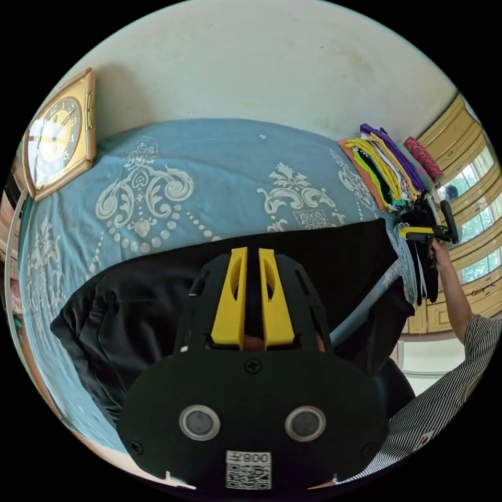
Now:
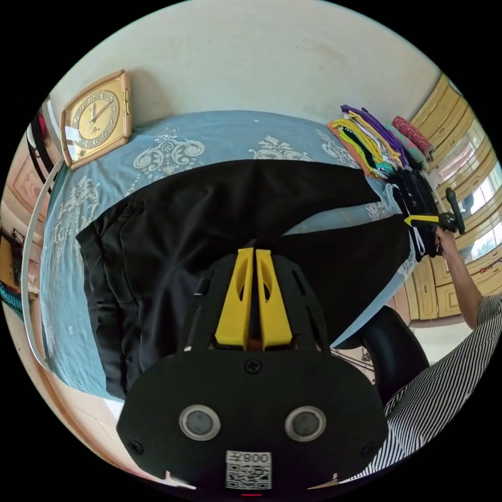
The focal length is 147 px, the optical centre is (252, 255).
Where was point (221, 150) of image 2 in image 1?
[218, 190]
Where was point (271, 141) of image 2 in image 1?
[285, 172]
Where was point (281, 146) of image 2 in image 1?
[296, 181]
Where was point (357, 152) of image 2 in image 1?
[373, 181]
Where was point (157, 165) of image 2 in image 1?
[126, 216]
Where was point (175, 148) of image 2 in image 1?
[151, 183]
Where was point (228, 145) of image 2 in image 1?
[228, 181]
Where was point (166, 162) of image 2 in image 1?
[137, 211]
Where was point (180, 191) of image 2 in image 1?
[163, 279]
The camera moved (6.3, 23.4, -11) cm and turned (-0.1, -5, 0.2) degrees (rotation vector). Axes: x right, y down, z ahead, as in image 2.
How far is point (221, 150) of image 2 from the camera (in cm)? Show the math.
Match in image 1: (218, 190)
Lens distortion: too large to triangulate
Depth ≈ 47.6 cm
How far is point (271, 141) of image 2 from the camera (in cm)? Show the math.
Match in image 1: (285, 172)
Lens distortion: too large to triangulate
Depth ≈ 54.9 cm
